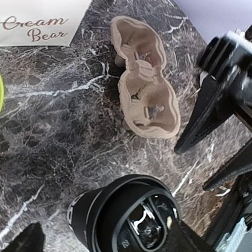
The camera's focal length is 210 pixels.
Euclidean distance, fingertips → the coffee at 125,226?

1.8 inches

